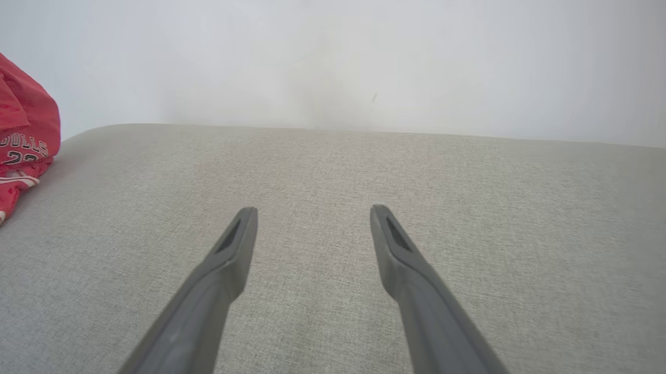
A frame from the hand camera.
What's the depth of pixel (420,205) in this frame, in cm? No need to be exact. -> 26 cm
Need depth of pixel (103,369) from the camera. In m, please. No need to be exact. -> 0.17 m
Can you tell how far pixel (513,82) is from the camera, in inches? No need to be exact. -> 18 in
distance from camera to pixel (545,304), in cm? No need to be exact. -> 18 cm
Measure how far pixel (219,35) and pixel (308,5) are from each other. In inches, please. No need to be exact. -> 7 in
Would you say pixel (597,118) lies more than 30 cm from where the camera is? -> yes
